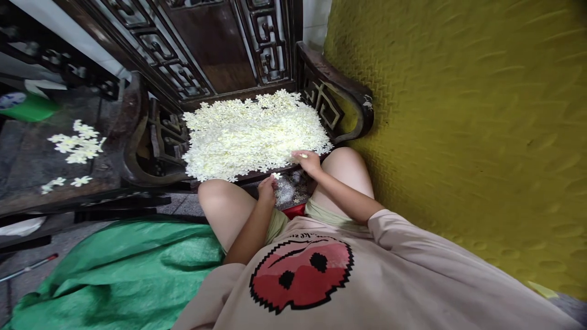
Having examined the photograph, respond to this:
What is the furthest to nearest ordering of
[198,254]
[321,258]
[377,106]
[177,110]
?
[177,110]
[198,254]
[377,106]
[321,258]

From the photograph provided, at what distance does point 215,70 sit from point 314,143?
496 mm

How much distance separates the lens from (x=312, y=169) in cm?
38.9

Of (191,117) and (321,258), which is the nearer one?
(321,258)

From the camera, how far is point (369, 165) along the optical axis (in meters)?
0.486

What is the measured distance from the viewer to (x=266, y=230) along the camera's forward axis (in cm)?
37.1

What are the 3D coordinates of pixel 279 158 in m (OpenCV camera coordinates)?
(-0.037, -0.032, 0.538)

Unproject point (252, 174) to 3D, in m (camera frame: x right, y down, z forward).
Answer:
(-0.138, 0.045, 0.546)

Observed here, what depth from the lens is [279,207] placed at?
827 millimetres

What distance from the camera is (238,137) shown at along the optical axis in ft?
1.446

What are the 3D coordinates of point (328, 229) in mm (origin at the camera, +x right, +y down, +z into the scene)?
(98, 211, 359)

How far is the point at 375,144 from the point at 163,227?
2.753 ft

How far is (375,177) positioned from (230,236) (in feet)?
1.580

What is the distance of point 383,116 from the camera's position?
349 millimetres

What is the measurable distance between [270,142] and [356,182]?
31.0 centimetres

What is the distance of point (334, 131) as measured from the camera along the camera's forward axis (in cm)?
56.0

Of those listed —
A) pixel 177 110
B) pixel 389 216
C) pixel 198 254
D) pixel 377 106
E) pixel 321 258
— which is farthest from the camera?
pixel 177 110

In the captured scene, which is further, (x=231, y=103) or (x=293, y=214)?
(x=231, y=103)

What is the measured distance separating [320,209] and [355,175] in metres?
0.162

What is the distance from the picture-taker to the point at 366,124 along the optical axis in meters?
0.370

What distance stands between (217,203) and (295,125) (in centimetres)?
42.5

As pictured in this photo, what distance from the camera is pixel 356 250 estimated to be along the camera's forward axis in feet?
0.740
